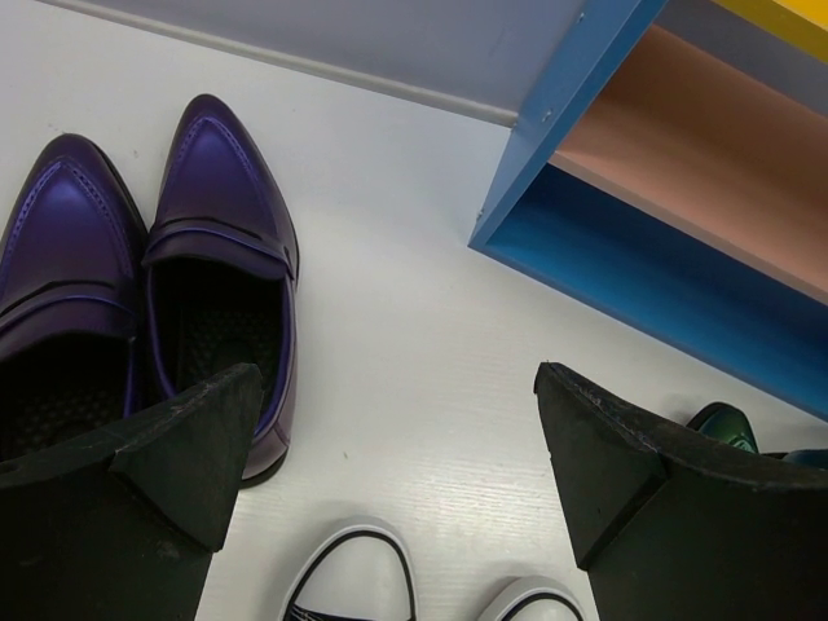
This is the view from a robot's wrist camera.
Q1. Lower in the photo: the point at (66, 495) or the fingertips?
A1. the point at (66, 495)

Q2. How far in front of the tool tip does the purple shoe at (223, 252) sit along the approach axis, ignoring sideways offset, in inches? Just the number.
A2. 5.6

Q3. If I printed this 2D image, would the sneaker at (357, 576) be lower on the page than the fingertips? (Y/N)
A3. Y

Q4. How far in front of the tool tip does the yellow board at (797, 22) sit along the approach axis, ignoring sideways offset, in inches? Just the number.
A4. 6.7

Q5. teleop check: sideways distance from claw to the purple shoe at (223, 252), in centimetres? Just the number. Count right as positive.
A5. -11.2

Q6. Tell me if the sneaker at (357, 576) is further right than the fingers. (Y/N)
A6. N

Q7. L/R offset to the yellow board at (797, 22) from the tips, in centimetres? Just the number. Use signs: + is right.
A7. 18.2

